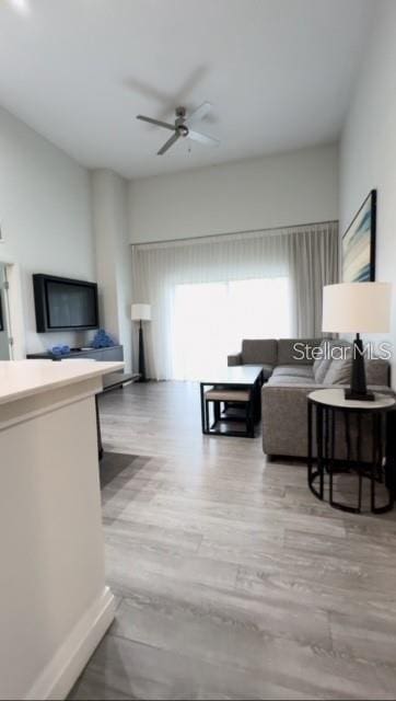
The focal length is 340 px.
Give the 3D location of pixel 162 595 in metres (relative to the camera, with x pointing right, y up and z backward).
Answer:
(-0.15, -1.04, -1.43)

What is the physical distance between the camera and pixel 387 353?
2.61m

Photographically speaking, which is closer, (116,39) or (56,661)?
(56,661)

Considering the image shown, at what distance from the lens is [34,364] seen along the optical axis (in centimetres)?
144

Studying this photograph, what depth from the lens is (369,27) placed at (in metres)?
3.04

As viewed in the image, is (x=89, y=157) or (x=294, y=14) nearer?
(x=294, y=14)

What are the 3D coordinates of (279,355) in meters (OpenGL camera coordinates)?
(1.26, -0.08, -5.21)

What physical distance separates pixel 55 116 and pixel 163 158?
169cm

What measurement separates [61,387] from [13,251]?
396 centimetres

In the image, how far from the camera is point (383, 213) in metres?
2.73

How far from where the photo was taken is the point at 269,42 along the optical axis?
10.5 feet

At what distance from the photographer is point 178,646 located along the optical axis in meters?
1.20

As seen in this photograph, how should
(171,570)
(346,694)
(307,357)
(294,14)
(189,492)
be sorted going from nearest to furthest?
1. (346,694)
2. (171,570)
3. (189,492)
4. (294,14)
5. (307,357)

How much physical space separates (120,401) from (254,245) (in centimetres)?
339

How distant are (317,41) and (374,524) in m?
4.13

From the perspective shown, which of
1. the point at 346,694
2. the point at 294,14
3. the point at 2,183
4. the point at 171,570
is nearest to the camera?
the point at 346,694

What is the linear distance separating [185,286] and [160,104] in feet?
9.22

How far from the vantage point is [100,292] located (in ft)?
19.7

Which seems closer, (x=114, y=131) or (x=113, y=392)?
(x=114, y=131)

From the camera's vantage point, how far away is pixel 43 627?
1.02 meters

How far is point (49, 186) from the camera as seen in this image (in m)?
4.88

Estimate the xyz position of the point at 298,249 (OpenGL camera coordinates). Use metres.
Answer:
(1.64, 1.66, -5.51)

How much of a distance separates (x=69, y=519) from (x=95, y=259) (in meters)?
5.46
